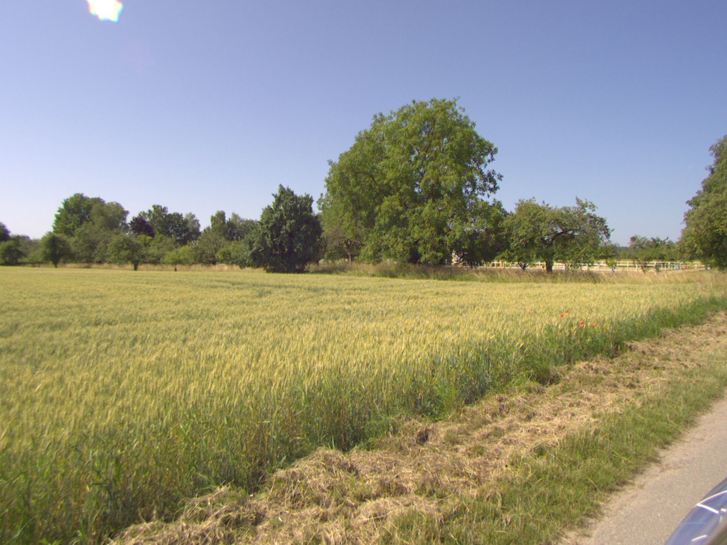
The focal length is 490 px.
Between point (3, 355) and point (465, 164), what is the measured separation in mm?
40997

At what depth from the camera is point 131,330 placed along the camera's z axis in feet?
27.3

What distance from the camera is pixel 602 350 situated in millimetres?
8084

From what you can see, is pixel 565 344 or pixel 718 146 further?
pixel 718 146

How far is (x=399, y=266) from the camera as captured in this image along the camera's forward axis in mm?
37434

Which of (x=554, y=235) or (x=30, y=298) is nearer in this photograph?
(x=30, y=298)

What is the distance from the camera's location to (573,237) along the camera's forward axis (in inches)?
1468

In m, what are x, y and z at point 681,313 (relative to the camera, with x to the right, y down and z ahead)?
(7.35, 0.90, 12.33)

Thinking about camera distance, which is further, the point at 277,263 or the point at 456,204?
the point at 277,263

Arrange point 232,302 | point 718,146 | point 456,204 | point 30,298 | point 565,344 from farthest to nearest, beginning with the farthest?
1. point 718,146
2. point 456,204
3. point 30,298
4. point 232,302
5. point 565,344

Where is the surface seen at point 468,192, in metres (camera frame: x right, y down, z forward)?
(9.27, -6.93, 45.25)

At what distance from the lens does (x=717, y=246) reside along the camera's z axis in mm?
32873

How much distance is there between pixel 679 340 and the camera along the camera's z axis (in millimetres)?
9628

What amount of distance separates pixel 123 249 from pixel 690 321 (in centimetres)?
6452

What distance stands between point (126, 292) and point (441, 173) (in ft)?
86.4

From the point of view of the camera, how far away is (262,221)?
4297 centimetres

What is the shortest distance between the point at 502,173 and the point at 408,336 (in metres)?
37.7

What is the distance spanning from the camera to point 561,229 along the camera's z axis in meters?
40.5

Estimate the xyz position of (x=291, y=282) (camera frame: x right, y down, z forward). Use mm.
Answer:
(-3663, 503, 24720)

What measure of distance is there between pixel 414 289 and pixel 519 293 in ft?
14.8

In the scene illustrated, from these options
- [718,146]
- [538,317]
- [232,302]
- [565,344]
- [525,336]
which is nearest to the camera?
[525,336]

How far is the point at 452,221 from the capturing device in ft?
139

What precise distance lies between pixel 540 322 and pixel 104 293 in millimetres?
15694
